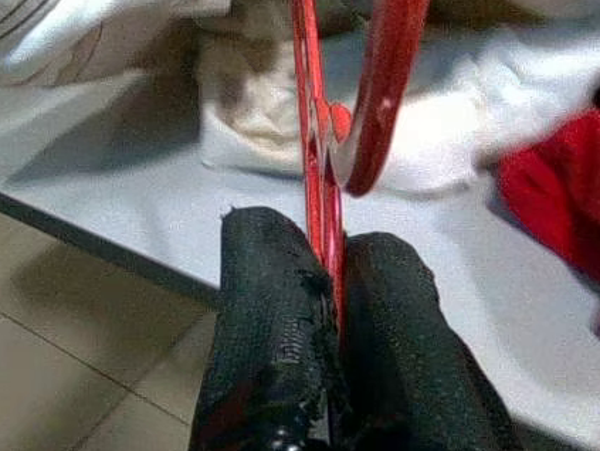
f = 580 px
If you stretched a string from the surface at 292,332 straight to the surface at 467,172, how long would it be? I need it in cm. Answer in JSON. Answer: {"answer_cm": 24.4}
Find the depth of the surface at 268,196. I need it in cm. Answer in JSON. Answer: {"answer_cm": 29.4}
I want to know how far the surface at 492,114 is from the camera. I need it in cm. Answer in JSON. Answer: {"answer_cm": 28.7}
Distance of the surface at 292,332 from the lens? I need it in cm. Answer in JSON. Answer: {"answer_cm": 6.6}
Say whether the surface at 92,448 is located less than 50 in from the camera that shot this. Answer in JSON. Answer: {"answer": true}
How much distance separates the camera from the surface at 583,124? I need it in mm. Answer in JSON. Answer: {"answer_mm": 246}
